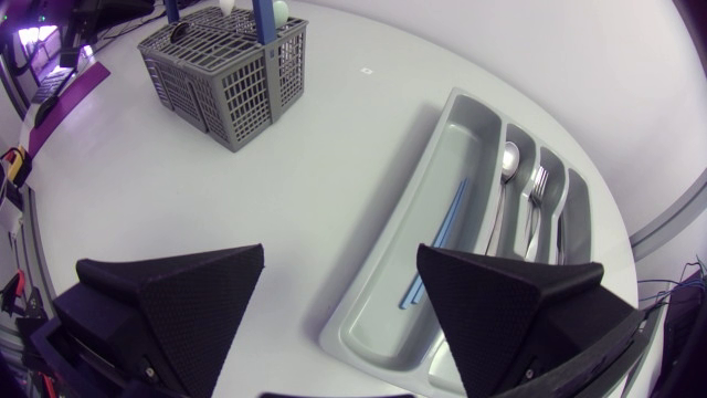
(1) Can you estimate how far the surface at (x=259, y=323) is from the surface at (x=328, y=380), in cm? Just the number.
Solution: 8.1
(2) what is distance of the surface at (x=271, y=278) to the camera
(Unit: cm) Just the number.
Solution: 21.6
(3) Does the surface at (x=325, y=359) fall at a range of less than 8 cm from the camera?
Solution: nope
